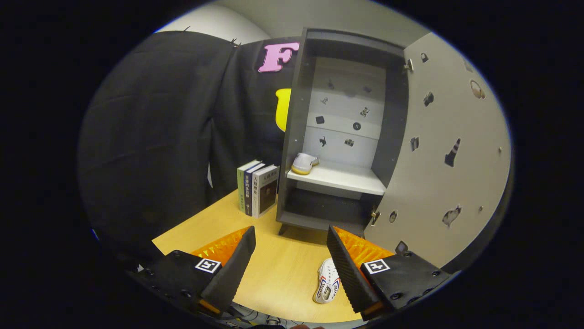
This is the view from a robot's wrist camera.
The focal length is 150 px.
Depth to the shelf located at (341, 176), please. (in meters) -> About 0.517 m.
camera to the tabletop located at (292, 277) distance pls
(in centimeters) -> Roughly 37.3 cm from the viewpoint.
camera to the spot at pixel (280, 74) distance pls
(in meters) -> 0.668 m from the camera.
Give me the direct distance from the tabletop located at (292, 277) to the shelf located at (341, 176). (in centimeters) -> I'd say 44.3 cm.
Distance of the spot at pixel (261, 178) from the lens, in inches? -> 23.6 in.
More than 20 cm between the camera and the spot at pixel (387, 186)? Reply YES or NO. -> YES
